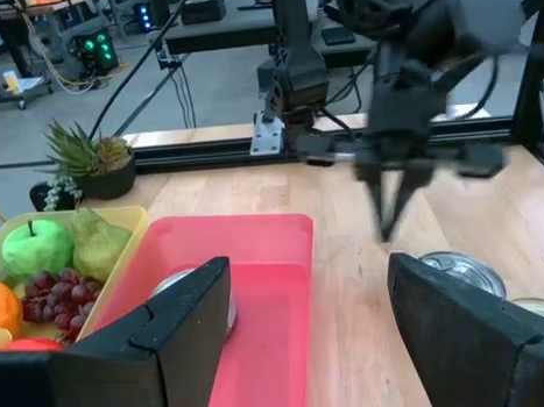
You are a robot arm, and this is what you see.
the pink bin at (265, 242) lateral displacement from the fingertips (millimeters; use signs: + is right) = -20
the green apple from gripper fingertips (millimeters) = 415
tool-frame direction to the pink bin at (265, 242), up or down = down
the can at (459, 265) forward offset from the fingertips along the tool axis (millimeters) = 226
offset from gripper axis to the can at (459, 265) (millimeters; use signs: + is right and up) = (171, -128)
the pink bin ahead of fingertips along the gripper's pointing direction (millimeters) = 299
